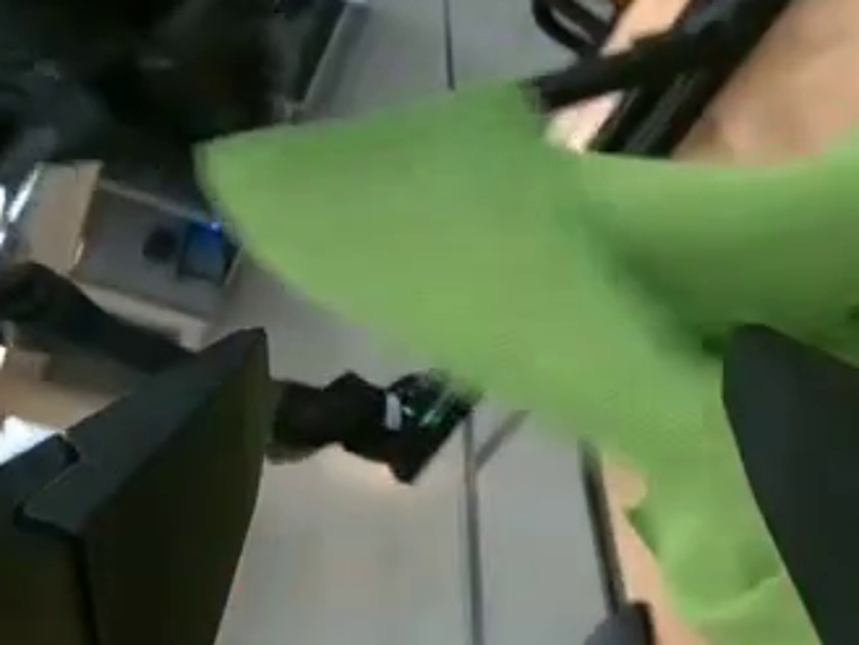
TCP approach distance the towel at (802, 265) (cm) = 17
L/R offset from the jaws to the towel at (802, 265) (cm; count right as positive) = 12
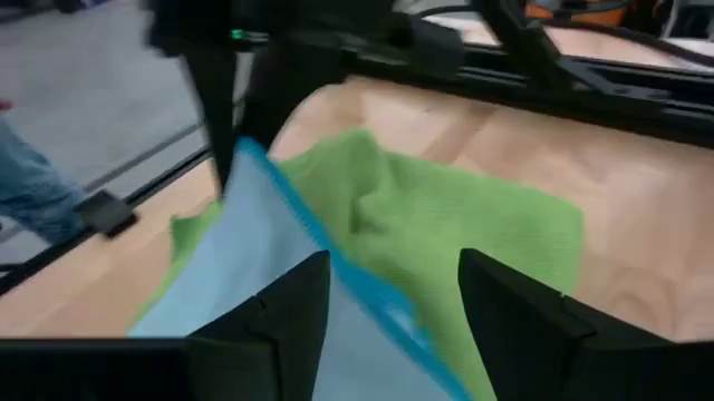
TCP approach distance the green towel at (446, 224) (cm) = 9
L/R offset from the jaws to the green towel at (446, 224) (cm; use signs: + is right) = 4
